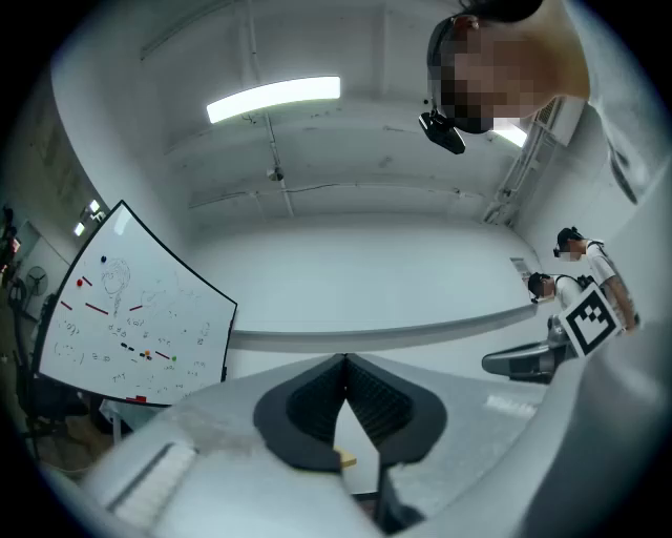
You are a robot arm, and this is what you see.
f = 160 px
Camera-wise, the spot at (x=269, y=197) or the spot at (x=418, y=358), which is closer?
the spot at (x=418, y=358)
When you look at this photo, can you tell me which of the two, the spot at (x=248, y=227) or the spot at (x=324, y=143), is positioned farther away from the camera that took it?
the spot at (x=248, y=227)
farther from camera: the spot at (x=421, y=296) or the spot at (x=254, y=165)?
the spot at (x=254, y=165)
Under 10 ft from the camera, the spot at (x=375, y=165)? Yes or no?
yes
Estimate, in the real 3D scene, the distance from the spot at (x=421, y=296) to the spot at (x=269, y=197). A rough figure will do.
~7 ft
How far from the spot at (x=375, y=165) is the spot at (x=254, y=165)? A rough figure will do.
~5 ft
